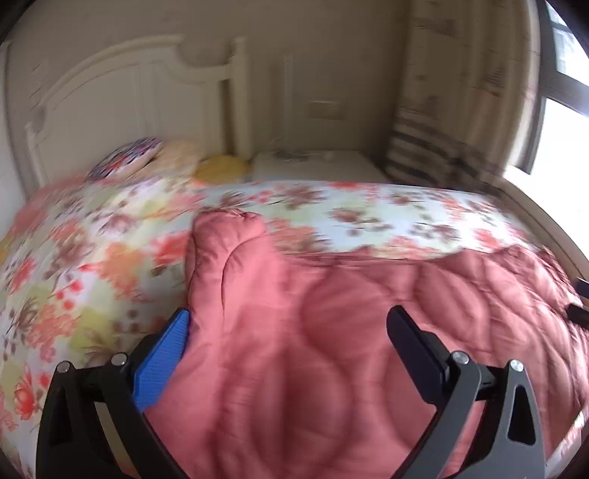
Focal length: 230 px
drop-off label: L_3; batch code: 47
Which sits in front relative to the camera, the spot at pixel (121, 160) or the headboard near (131, 119)? Reply in plain English.
=> I'd say the spot at pixel (121, 160).
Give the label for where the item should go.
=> L_3
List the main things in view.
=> A bed with a floral cover, a pink quilted blanket, pillows, a cream headboard, a curtain, a window and black grippers are in view.
Depth reading at the pillows near (139, 164)? (Unit: centimetres) A rough figure will do. Reply in plain English.
=> That's 69 cm.
Say which is more distant from the camera: the spot at pixel (104, 124) or the spot at pixel (101, 254). Reply in plain English.
=> I think the spot at pixel (104, 124).
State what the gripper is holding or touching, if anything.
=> The gripper on the left appears to be touching the raised corner of the pink quilted blanket.
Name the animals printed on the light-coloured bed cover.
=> No animals; it has a floral print.
